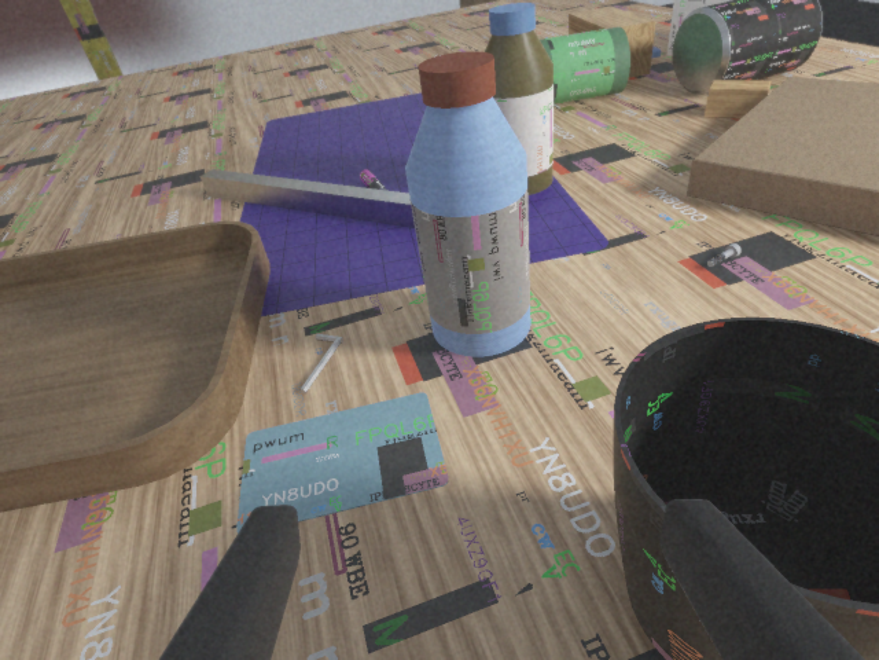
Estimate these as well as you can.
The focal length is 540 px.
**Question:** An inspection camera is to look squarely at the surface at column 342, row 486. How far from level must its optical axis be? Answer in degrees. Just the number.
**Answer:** 90

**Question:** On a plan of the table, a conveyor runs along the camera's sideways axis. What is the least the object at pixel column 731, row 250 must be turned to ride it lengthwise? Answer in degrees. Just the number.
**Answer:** 33

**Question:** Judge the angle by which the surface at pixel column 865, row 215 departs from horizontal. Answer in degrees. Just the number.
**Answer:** 90

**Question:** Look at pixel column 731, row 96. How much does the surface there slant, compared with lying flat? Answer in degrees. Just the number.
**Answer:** 89

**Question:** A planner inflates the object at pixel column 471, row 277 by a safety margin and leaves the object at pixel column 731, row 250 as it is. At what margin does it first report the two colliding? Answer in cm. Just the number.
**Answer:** 10.7

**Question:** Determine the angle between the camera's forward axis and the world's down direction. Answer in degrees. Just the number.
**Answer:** 51

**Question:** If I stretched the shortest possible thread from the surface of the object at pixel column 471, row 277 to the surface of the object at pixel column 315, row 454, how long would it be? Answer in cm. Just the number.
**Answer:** 3.1

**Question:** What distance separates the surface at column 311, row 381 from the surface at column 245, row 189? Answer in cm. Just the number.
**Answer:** 24.9

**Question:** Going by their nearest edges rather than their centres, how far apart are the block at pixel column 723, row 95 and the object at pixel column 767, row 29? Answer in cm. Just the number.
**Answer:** 1.8

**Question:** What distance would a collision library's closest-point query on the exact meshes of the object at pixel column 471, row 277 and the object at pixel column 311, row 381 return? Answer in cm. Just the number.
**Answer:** 4.9

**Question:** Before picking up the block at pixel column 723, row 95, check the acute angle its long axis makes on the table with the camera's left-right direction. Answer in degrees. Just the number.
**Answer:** 29

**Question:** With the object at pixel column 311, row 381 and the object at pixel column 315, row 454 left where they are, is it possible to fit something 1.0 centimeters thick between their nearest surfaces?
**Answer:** Yes

